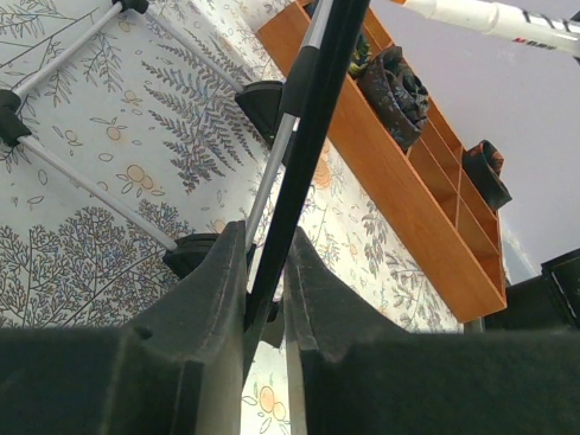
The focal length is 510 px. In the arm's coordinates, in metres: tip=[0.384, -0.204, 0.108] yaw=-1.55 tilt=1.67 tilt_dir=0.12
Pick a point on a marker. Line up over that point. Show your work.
Marker: pixel (543, 32)
Where the gripper would land: (71, 358)
Gap right in the picture ≈ 0.035 m
Gap up in the picture ≈ 0.052 m
Picture right, in the arm's axes = (cos(yaw), sin(yaw)) = (cos(-1.55), sin(-1.55)) = (0.021, -1.000)
Picture up, in the arm's axes = (-sin(yaw), cos(yaw)) = (1.000, 0.021)
Move = gap right · picture right + gap up · picture up = 0.035 · (0.021, -1.000) + 0.052 · (1.000, 0.021) = (0.053, -0.034) m
Target = tip + move = (0.384, -0.204) + (0.053, -0.034) = (0.437, -0.238) m
Length of the move = √(0.053² + (-0.034)²) = 0.063 m
Lined up to begin with (within 0.02 m)? 0.063 ≥ 0.02, so no
